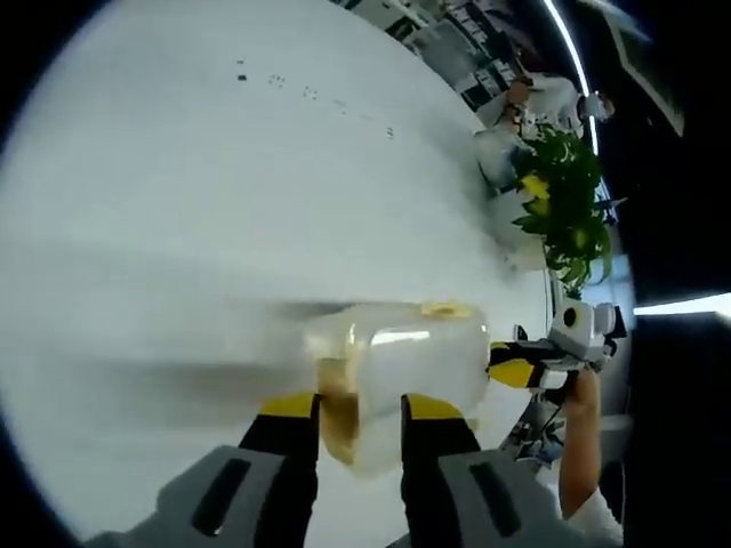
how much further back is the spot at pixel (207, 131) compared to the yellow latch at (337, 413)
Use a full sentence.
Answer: Behind the yellow latch at (337, 413), at a greater camera distance, sits the spot at pixel (207, 131), by 3.1 centimeters.
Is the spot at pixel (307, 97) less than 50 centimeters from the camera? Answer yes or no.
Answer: yes
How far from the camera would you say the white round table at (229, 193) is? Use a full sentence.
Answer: As far as I can tell, the white round table at (229, 193) is 15.1 centimeters from the camera.
